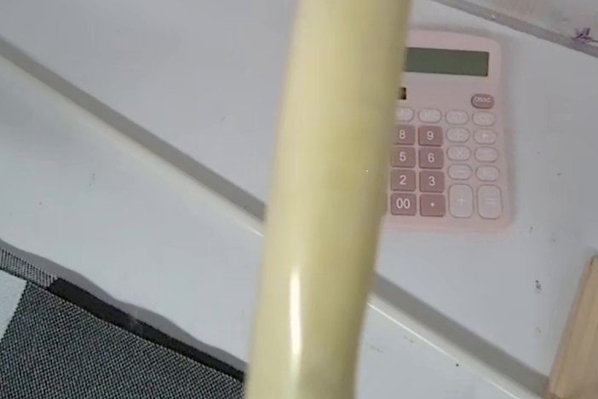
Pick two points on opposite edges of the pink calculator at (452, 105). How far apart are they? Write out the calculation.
True size ≈ 14.8 cm
Endpoints: (448, 231), (455, 33)
Size in the image = √((455 − 448)² + (231 − 33)²) = 198 px
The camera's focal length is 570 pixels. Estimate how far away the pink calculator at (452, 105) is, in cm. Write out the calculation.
Depth = focal length × true size ÷ size in the image = 570 × 14.8 ÷ 198 = 42.6 cm
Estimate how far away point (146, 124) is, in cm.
45.7
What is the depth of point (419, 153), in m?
0.438
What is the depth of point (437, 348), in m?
0.375
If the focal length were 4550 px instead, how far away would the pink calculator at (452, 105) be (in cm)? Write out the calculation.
Depth = focal length × true size ÷ size in the image = 4550 × 14.8 ÷ 198 = 340.1 cm
